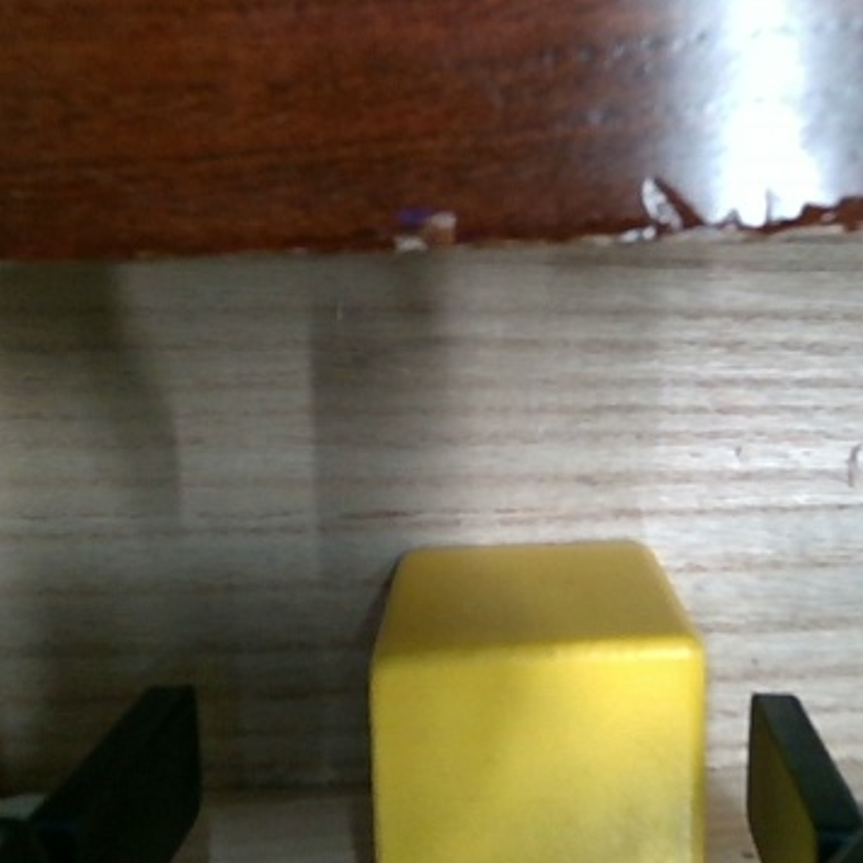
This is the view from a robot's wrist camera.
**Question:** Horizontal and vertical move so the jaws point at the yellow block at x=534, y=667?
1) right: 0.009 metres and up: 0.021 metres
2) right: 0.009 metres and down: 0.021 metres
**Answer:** 1

